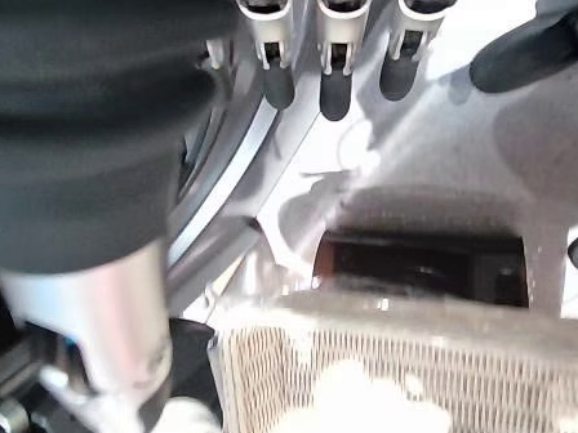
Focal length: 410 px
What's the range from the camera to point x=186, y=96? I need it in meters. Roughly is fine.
0.07 m
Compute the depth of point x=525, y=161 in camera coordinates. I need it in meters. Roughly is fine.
0.56 m
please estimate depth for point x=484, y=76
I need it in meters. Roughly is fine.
0.52 m
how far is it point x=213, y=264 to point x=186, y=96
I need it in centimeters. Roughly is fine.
62 cm
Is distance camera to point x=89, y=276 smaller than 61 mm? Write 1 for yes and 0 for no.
0
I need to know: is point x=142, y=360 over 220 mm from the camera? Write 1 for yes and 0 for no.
0
